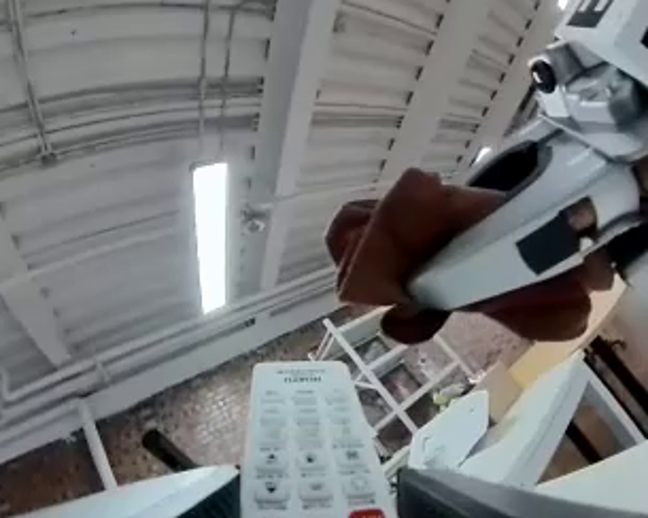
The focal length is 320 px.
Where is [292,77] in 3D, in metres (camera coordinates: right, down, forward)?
(-0.182, -1.106, 1.868)

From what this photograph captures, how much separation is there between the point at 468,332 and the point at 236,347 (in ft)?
9.902

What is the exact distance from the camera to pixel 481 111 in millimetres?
3908

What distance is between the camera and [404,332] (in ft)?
0.566

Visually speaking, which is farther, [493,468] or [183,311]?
[183,311]

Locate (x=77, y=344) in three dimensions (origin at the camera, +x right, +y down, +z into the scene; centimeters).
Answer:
(-217.2, 69.1, 232.3)

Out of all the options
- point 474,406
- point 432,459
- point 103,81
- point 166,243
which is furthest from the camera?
point 166,243

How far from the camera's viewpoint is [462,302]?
141 millimetres

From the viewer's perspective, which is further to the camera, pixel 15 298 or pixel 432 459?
pixel 15 298

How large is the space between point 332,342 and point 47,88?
2.693m

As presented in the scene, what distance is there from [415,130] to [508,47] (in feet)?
5.823

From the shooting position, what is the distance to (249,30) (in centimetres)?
177.7

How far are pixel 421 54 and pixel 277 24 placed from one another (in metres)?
1.521

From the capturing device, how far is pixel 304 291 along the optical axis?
11.087ft

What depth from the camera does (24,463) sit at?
1.675m

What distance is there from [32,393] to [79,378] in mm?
423

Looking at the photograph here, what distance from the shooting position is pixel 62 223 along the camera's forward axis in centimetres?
172.2

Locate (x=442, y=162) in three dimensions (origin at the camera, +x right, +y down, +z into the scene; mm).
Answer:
(1574, -1312, 4198)

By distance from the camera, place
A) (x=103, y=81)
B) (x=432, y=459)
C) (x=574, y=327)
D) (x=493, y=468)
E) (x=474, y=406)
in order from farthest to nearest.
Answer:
(x=103, y=81) > (x=474, y=406) > (x=432, y=459) > (x=493, y=468) > (x=574, y=327)

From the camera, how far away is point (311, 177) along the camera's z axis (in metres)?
2.940

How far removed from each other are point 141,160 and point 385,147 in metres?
2.342

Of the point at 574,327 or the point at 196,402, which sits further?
the point at 196,402

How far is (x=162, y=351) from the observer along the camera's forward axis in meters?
2.515
